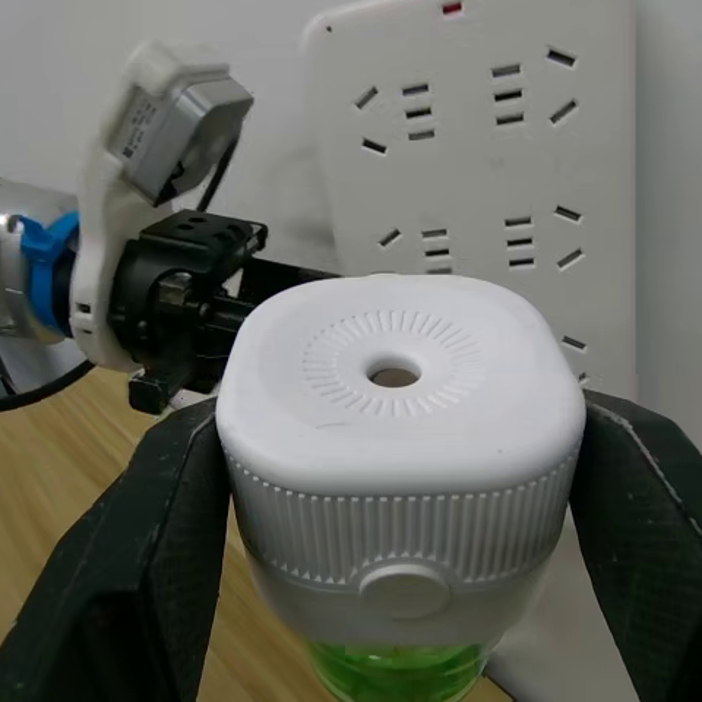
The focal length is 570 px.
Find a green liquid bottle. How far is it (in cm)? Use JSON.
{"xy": [397, 666], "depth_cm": 9.3}
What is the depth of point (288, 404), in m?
0.08
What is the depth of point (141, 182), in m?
0.18
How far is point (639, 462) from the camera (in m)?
0.07
